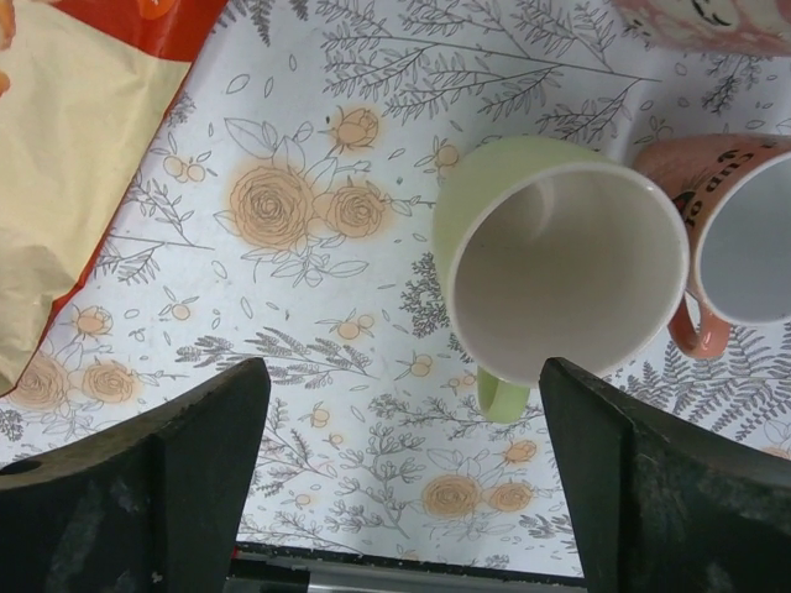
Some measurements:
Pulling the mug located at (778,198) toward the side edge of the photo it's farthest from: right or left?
left
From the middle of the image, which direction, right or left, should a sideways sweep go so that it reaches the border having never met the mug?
left
